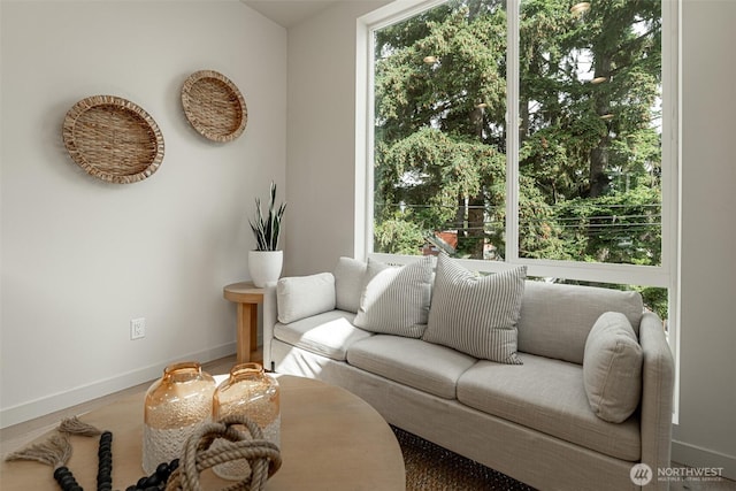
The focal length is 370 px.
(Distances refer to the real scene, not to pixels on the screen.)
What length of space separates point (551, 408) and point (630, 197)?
1.27m

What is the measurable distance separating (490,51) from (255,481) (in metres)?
2.64

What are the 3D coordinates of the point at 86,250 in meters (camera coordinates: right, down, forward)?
(-1.67, 0.03, 2.21)

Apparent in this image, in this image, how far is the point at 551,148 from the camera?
2.19 m

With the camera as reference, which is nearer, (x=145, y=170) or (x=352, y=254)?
(x=145, y=170)

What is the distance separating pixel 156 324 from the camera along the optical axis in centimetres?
255

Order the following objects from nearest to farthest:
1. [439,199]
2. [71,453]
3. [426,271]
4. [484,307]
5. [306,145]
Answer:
[71,453] → [484,307] → [426,271] → [439,199] → [306,145]

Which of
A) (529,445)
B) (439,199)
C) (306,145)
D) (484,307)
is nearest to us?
(529,445)

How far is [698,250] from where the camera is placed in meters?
1.66

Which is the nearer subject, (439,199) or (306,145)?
(439,199)

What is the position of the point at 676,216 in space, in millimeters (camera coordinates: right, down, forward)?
(1506, -140, 1811)

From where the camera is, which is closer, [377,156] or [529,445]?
[529,445]

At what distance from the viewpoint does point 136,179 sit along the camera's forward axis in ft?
7.65

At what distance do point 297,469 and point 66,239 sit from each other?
6.69ft

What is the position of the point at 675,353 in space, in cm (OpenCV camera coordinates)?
(149, 52, 180)

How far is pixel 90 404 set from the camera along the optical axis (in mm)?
2203

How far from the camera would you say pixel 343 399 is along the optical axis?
1312 mm

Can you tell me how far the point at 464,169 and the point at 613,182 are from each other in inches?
34.2

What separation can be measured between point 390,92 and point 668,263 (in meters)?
2.15

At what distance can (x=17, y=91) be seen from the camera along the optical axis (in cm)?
194

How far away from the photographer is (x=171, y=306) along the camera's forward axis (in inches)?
104

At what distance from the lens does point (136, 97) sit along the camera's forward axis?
2389mm

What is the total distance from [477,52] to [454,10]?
386mm
